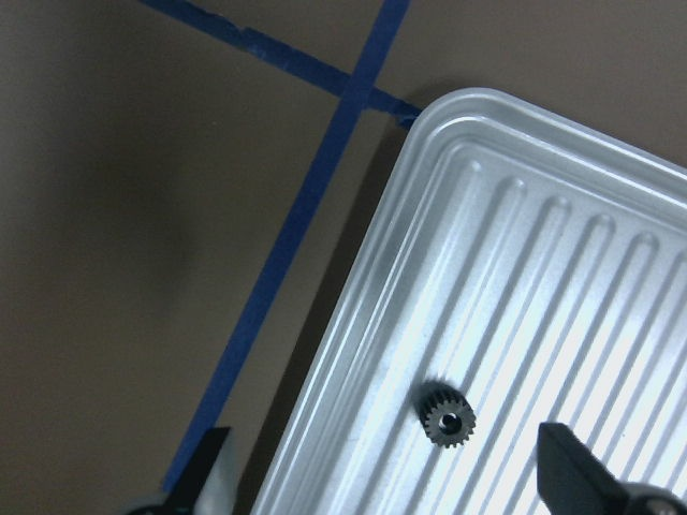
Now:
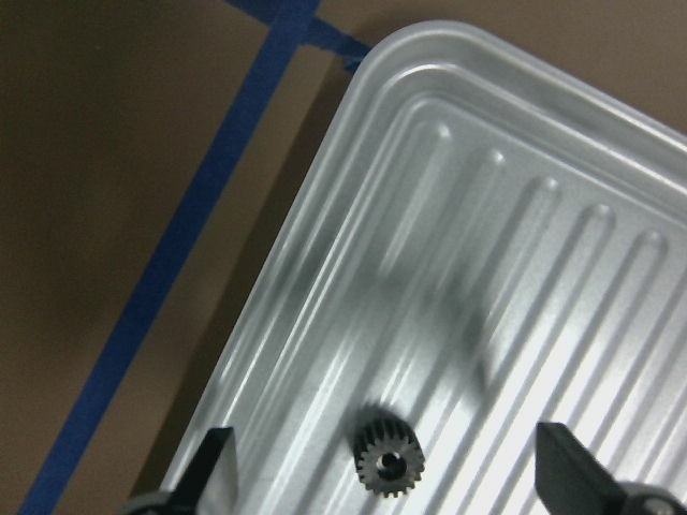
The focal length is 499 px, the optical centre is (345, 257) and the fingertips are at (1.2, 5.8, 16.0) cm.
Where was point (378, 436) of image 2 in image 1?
[439, 402]
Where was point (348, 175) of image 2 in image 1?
[405, 205]
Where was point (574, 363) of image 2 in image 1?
[589, 339]
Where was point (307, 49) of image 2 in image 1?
[369, 112]
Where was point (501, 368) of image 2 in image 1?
[531, 346]
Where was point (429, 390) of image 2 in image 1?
[476, 365]
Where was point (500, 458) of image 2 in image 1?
[534, 417]
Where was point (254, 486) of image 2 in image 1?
[345, 445]
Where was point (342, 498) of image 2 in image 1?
[412, 452]
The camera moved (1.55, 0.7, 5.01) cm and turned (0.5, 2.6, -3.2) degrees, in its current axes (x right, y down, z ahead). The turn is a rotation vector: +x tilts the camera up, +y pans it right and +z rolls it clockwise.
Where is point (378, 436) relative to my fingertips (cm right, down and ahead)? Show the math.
Same point in image 1: (439, 402)
Lens distortion: small
Corrected for the turn = (439, 402) rotated by (-0.5, -2.6, 3.2) degrees = (408, 410)
Shift in x = 408 - 378 = 30 px
Pixels from centre = 408 - 345 = 63 px
Depth = (focal length × move right - pixels from centre × move ahead) / shift = (499 × 1.55 - 63 × 5.01) / 30 = (773.45 - 315.63) / 30 = 457.82 / 30 = 15.3 cm
Right of the camera = (x - centre x) × depth / focal length = (378 - 345) × 15.3 / 499 = 1.0 cm
Down from the camera = (y - centre y) × depth / focal length = (436 - 257) × 15.3 / 499 = 5.5 cm
From the fingertips = (right, down, depth) - fingertips = (1.0, 5.5, 15.3) - (1.2, 5.8, 16.0) = (-0.2, -0.3, -0.7) cm
Between the fingers? yes
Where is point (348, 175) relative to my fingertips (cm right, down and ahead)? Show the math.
Same point in image 1: (405, 205)
Lens distortion: small
Corrected for the turn = (405, 205) rotated by (-0.5, -2.6, 3.2) degrees = (385, 212)
Shift in x = 385 - 348 = 37 px
Pixels from centre = 385 - 345 = 40 px
Depth = (focal length × move right - pixels from centre × move ahead) / shift = (499 × 1.55 - 40 × 5.01) / 37 = (773.45 - 200.4) / 37 = 573.05 / 37 = 15.5 cm
Right of the camera = (x - centre x) × depth / focal length = (348 - 345) × 15.5 / 499 = 0.1 cm
Down from the camera = (y - centre y) × depth / focal length = (175 - 257) × 15.5 / 499 = -2.5 cm
From the fingertips = (right, down, depth) - fingertips = (0.1, -2.5, 15.5) - (1.2, 5.8, 16.0) = (-1.1, -8.3, -0.5) cm
Between the fingers? no
